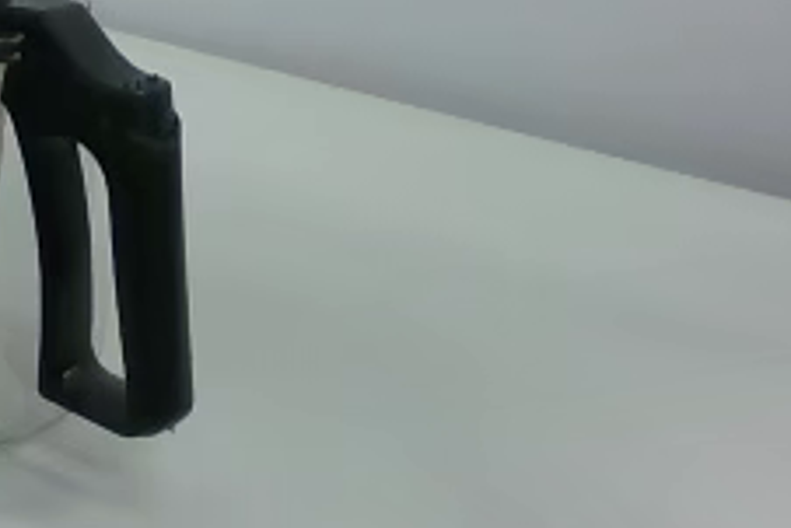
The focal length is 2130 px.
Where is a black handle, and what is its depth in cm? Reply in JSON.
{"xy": [75, 96], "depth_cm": 51.5}
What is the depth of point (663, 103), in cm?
88.7
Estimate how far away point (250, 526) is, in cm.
54.7
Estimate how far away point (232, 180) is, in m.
0.793
